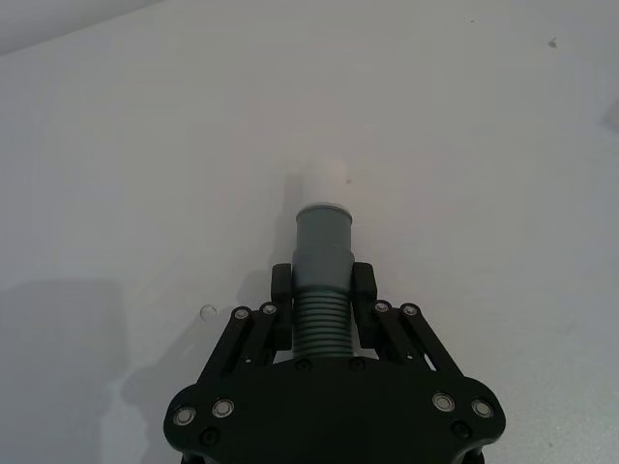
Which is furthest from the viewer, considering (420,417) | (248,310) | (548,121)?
(548,121)

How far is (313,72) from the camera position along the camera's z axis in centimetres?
24.4

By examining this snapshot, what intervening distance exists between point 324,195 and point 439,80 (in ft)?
0.364

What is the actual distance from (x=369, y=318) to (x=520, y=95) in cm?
17.7

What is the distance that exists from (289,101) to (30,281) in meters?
0.173

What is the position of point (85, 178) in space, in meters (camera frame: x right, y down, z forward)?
(-0.128, -0.032, 0.216)

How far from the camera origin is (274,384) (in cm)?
10.6

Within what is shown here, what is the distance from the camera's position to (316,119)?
228 millimetres

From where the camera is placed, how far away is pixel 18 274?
0.193m

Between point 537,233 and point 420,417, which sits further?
point 537,233

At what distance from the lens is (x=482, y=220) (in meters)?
0.195

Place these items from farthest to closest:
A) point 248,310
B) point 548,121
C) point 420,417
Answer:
point 548,121
point 248,310
point 420,417

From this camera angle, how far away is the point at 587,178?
0.204 m

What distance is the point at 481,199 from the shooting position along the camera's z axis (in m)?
0.201

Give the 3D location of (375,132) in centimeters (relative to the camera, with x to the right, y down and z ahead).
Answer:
(3.9, -5.9, 22.2)

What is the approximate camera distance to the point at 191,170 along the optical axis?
217mm

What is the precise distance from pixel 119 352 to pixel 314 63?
20.4 cm

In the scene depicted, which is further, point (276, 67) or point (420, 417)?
point (276, 67)

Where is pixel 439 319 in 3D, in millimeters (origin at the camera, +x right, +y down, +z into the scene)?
(61, 40, 175)

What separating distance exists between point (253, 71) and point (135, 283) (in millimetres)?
152

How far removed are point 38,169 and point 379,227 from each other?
20.0cm

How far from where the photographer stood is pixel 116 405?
16.8 centimetres

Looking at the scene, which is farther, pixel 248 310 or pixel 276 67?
pixel 276 67
